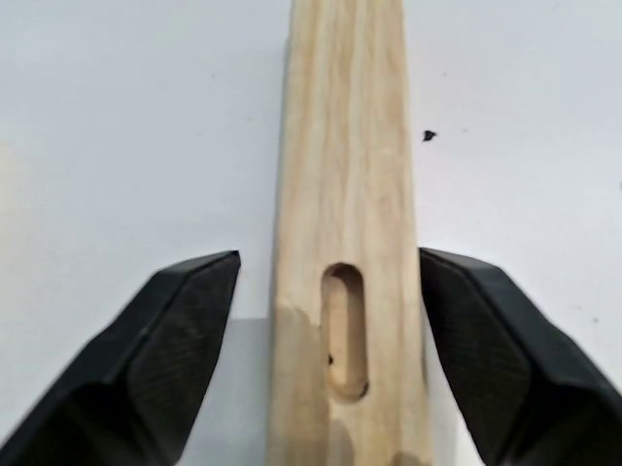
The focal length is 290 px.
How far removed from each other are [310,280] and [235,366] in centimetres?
3.8

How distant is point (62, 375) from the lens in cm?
5.5

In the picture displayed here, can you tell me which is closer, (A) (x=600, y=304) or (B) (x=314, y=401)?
(B) (x=314, y=401)

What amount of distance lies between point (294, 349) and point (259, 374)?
0.025 meters

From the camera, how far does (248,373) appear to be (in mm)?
89

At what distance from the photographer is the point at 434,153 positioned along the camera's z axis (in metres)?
0.109

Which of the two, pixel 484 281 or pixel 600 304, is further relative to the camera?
pixel 600 304

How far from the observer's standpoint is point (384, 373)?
0.231 ft

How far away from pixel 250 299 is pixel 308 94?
0.225ft

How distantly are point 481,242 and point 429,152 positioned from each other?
0.123ft

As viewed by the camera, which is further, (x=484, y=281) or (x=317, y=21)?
(x=317, y=21)

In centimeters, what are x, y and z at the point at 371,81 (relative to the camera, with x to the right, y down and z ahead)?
(1.8, -5.2, 9.2)

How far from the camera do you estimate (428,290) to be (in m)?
0.084

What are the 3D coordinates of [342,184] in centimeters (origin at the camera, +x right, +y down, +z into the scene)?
(0.8, -1.8, 8.3)

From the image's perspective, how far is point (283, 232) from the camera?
0.271 ft

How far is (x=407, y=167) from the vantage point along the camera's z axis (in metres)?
0.085

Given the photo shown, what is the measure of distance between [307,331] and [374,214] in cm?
3.6

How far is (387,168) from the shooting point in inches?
3.34

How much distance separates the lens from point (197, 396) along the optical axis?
0.073 metres

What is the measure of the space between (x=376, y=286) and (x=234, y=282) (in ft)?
0.152

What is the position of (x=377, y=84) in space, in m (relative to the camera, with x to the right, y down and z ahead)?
(0.019, -0.051, 0.092)
